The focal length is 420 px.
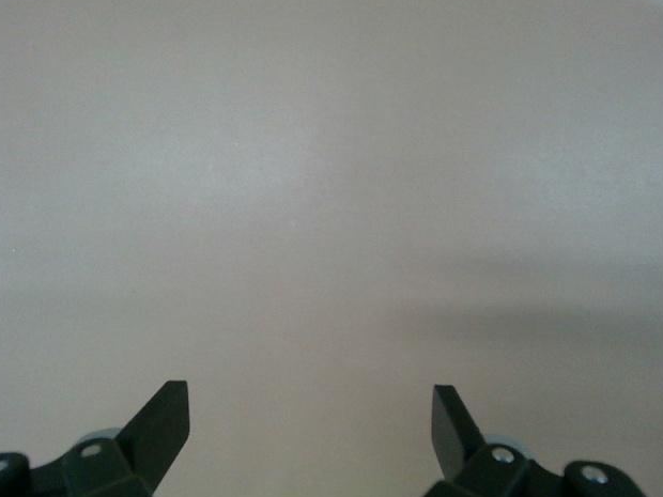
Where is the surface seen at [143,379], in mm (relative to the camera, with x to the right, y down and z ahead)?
(-289, 203, 636)

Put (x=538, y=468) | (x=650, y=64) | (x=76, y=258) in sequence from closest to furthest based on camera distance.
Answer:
1. (x=538, y=468)
2. (x=650, y=64)
3. (x=76, y=258)

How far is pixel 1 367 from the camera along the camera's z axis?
65.3 cm

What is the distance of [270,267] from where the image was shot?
60.6 centimetres

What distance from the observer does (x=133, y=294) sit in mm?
626

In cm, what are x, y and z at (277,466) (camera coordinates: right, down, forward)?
(-8.3, 33.4, 63.0)

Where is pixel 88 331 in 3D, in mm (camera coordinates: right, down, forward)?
(-375, 128, 637)

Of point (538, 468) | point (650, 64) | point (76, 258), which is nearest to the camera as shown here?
point (538, 468)

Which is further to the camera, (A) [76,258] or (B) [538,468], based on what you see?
(A) [76,258]

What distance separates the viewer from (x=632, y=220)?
0.56 m

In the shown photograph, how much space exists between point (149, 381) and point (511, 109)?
662 millimetres

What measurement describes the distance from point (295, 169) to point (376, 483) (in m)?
0.48

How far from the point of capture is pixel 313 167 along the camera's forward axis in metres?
0.59

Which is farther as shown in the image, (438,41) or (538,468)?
(438,41)

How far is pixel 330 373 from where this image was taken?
0.61 metres

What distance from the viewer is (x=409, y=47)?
0.57 meters

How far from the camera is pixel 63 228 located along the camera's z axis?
0.63 metres

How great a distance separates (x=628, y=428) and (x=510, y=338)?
21.2 cm

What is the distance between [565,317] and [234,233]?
1.599 ft

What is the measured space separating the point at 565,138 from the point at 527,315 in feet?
0.82

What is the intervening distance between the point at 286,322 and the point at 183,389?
1.537 feet

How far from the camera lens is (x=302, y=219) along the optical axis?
59.7 cm

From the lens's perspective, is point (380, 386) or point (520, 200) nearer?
point (520, 200)
